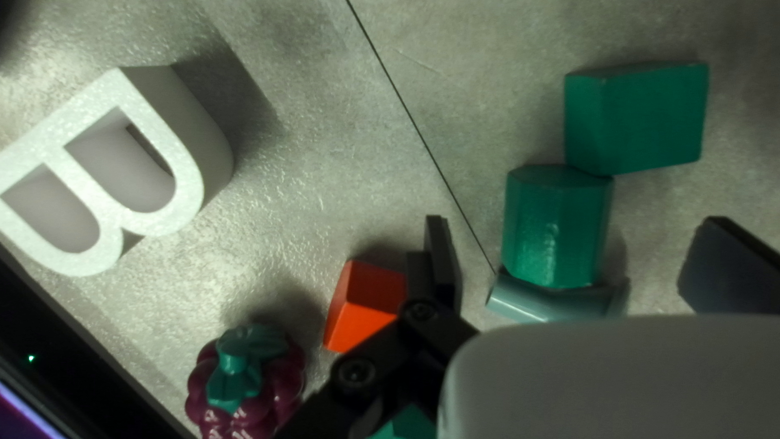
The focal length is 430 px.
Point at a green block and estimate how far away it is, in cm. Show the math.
Location: (635, 104)
Endpoints: (634, 64), (639, 170)
Apparent size = √((639 − 634)² + (170 − 64)²) = 106 px
Real size ≈ 3.8 cm
Depth = focal length × real size / apparent size = 430 × 3.8 / 106 = 15.4 cm
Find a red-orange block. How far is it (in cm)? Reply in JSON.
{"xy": [369, 294], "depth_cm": 16.8}
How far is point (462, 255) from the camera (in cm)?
19.9
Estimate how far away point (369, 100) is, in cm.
17.3
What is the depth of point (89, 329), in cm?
19.3
